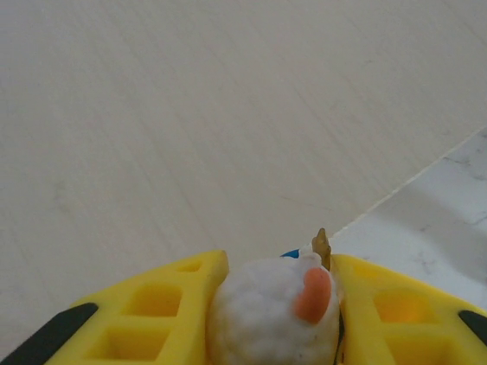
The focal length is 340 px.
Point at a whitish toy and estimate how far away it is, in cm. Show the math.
Pixel: (259, 329)
Opposite edges: (213, 302), (340, 302)
Size in the image = 340 - 213 = 127 px
True size ~ 2.5 cm
Depth = focal length * true size / size in the image = 340 * 2.5 / 127 = 6.7 cm
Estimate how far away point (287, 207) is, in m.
0.14
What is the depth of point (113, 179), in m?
0.15
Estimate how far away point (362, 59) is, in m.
0.16
